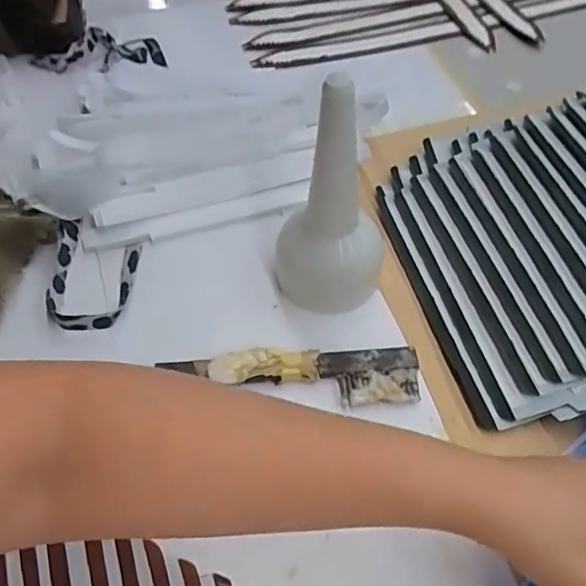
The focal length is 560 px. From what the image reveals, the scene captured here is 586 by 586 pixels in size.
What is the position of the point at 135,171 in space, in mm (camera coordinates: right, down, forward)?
(-148, -114, 529)

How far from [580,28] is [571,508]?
60.9 cm

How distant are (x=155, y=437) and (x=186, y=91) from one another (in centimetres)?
44.3

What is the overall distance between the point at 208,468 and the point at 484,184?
1.206 ft

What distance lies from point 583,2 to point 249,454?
2.395 ft

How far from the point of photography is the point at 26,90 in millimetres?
625

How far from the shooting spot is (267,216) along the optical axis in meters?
0.520

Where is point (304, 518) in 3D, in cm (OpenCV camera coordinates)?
(0.5, 10.8, 26.9)

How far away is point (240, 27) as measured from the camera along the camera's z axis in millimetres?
705

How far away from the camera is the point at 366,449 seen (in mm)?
260

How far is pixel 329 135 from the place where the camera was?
0.350 metres

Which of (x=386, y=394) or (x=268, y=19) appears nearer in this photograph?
(x=386, y=394)

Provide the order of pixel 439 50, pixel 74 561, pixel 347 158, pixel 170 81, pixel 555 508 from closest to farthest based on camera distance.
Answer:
pixel 555 508 < pixel 74 561 < pixel 347 158 < pixel 170 81 < pixel 439 50

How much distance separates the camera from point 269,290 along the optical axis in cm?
55.9

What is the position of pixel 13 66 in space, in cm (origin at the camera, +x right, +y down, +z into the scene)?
(-33.7, -27.3, 67.9)

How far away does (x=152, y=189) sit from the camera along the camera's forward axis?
0.521 m

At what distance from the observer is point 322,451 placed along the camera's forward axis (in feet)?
0.848

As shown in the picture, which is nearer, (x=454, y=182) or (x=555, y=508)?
(x=555, y=508)

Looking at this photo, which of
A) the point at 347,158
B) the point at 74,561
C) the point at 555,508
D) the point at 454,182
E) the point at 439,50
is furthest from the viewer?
the point at 439,50

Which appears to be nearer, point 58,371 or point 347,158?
point 58,371

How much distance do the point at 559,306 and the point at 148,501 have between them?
0.328 meters

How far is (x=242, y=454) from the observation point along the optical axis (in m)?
0.256

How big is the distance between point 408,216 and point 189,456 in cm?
33.3
